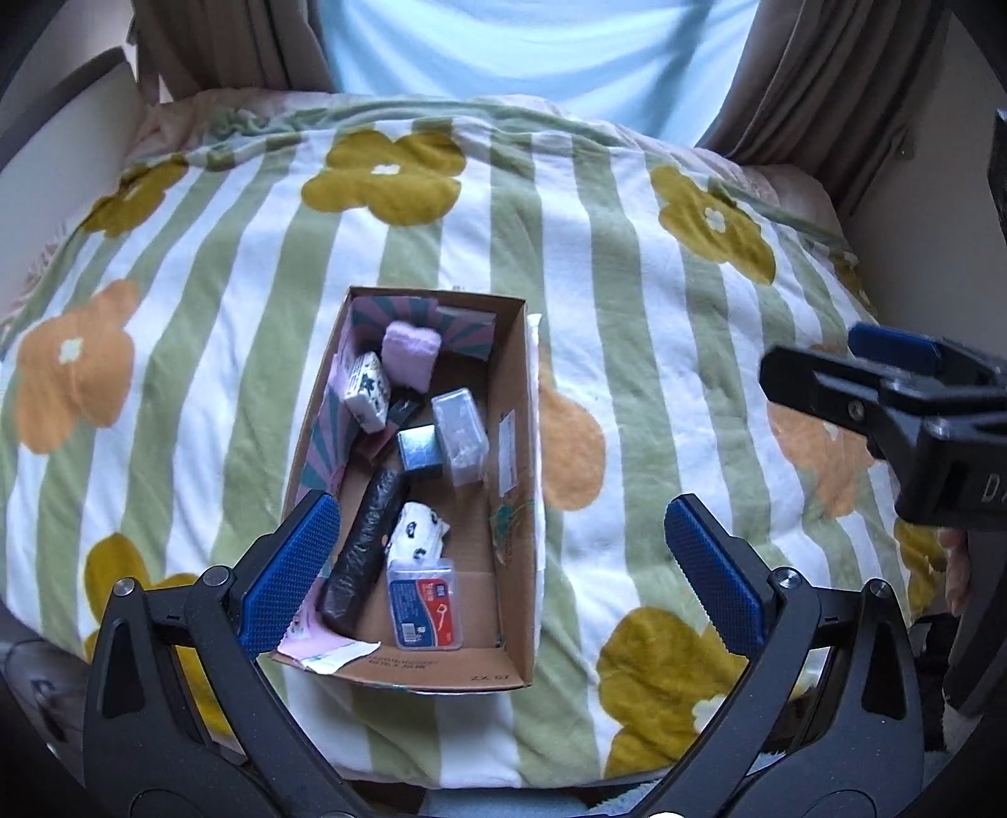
Check whether the width of the lilac sponge located at (410, 347) is under 90 millimetres. Reply YES or NO. Answer: YES
The lilac sponge located at (410, 347) or the cardboard box located at (498, 581): which one is nearer the camera? Tell me briefly. Answer: The cardboard box is nearer the lens.
